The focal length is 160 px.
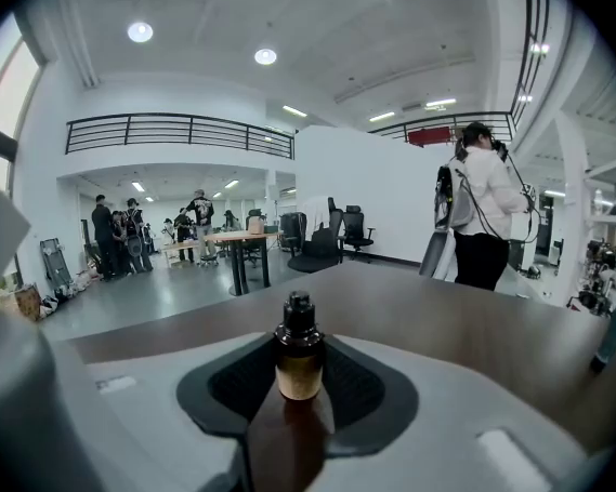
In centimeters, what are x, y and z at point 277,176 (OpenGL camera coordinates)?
(-99.1, 231.6, -518.8)

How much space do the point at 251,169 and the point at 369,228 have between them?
347.6 cm

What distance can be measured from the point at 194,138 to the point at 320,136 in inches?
126.80

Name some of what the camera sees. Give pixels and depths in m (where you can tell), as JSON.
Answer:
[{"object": "worktop", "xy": [473, 310]}, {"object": "small amber bottle", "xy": [300, 370], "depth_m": 0.075}]

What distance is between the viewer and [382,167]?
304.6cm

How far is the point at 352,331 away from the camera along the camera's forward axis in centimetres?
18.5

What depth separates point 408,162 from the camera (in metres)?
2.70

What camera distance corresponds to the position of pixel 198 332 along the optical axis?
0.547ft

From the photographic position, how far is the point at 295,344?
0.242 ft

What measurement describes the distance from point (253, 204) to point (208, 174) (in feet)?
10.85

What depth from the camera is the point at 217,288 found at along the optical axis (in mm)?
2151

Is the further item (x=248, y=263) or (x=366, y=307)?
(x=248, y=263)

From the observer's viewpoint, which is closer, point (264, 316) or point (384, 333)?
point (384, 333)

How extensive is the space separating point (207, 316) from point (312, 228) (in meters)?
1.79

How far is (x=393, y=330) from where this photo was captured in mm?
180

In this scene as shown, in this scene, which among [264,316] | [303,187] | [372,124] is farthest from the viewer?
[372,124]

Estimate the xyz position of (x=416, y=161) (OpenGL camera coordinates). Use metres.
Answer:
(2.027, 1.600, -2.602)

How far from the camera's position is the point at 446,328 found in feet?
0.55
